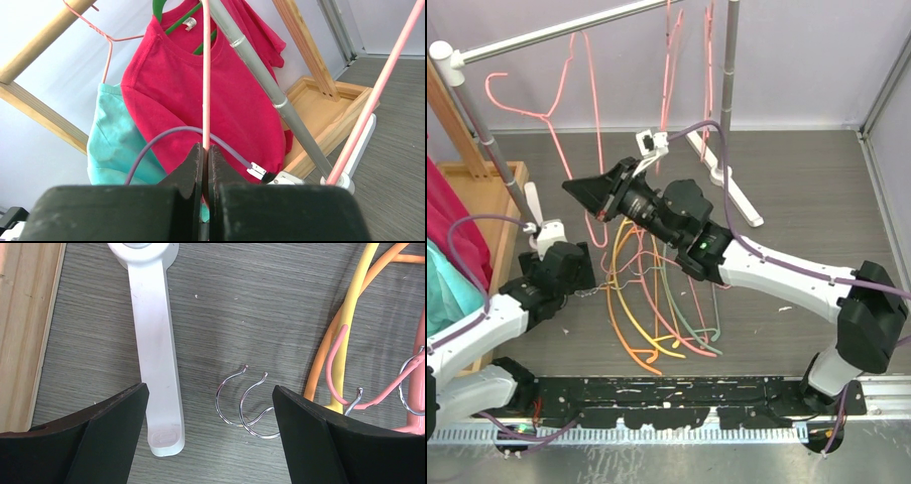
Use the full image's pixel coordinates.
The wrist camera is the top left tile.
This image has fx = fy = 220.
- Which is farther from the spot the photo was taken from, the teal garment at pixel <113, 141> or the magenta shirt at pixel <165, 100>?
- The magenta shirt
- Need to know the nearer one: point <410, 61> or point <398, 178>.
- Point <398, 178>
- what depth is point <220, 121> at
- 0.438 metres
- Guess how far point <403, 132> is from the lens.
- 0.435 metres
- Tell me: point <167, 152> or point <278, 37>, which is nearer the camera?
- Point <167, 152>
